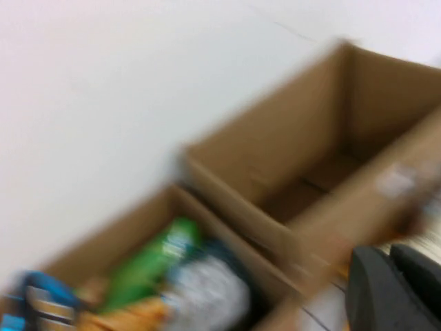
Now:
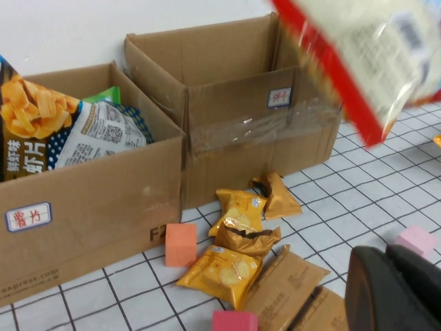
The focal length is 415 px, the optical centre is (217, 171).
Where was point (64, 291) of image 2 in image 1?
out of view
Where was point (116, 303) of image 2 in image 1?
out of view
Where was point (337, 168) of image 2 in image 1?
out of view
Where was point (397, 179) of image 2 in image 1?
out of view
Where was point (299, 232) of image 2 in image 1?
hidden
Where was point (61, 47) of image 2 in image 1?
[113, 190]
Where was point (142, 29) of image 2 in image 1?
[193, 130]
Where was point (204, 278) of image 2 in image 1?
out of view
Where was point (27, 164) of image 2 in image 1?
out of view
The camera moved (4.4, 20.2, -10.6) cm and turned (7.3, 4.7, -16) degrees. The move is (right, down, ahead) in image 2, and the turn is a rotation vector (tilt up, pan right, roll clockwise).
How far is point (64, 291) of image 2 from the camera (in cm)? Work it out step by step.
In image 1: out of view, so can't triangulate
Depth by eye ≈ 45.8 cm
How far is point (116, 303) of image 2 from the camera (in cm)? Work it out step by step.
In image 1: out of view, so can't triangulate
Depth by eye ≈ 45.1 cm
